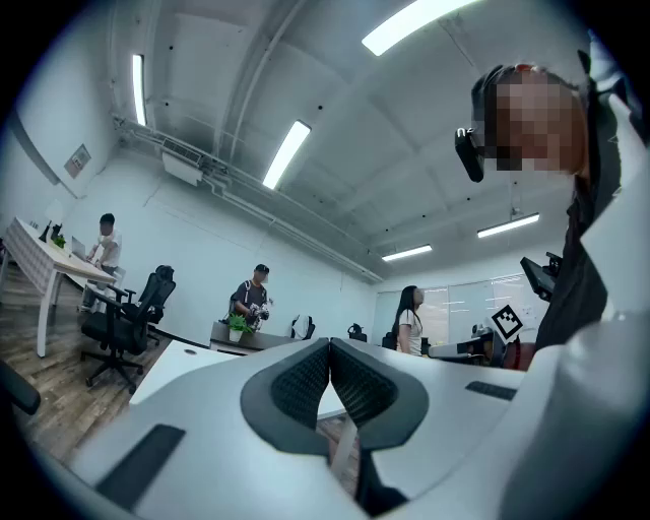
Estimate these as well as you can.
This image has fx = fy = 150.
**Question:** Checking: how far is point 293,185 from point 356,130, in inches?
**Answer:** 77.1 inches or so.

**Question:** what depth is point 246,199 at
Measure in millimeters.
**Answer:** That's 3165 millimeters.

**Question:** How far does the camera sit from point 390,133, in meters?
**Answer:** I'd estimate 2.013 meters.

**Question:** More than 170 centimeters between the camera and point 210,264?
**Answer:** Yes

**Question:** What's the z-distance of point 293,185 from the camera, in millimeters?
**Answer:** Point 293,185 sits about 3488 millimeters away.

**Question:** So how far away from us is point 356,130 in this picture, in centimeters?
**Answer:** Close to 209.8 centimeters.

